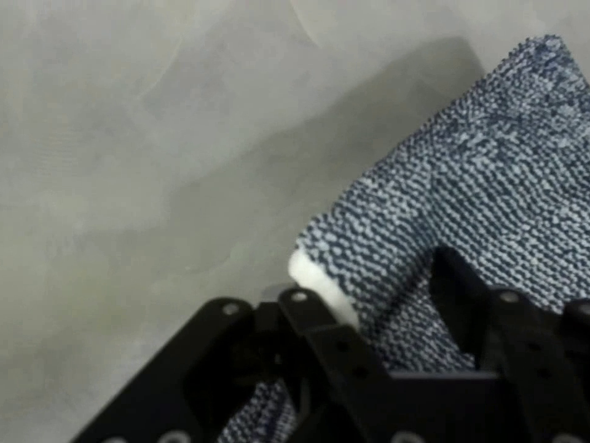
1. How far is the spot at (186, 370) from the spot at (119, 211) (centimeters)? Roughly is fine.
10 cm.
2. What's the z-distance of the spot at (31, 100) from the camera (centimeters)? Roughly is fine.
16 cm.
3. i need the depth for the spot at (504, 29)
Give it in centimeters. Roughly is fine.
24 cm.
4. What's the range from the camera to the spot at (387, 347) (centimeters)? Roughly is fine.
15 cm.
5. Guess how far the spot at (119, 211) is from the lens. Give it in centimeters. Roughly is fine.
17 cm.
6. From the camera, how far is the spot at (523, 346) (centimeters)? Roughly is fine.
10 cm.
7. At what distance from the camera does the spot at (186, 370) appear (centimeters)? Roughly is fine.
9 cm.
